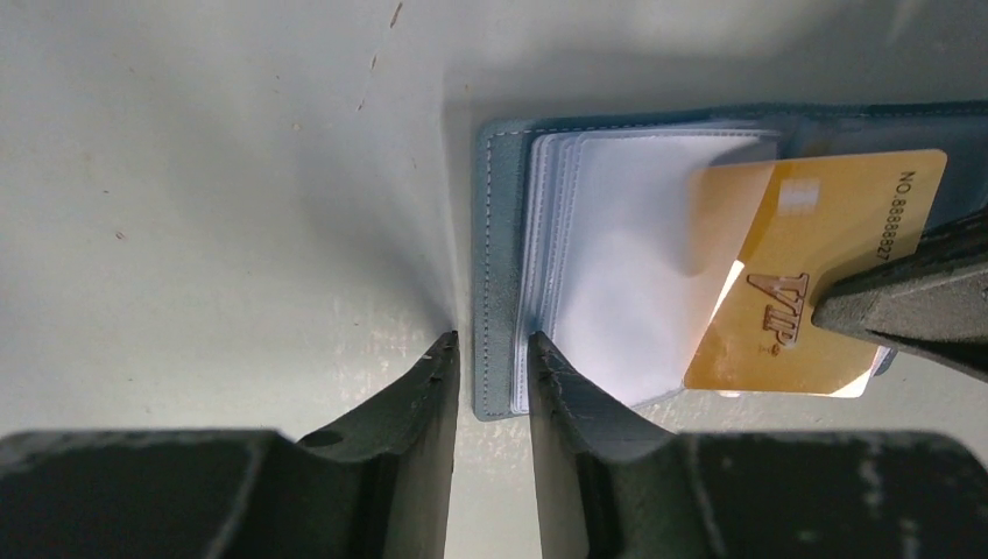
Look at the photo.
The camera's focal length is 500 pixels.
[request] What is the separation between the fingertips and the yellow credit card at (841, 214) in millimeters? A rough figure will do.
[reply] Approximately 100 millimeters.
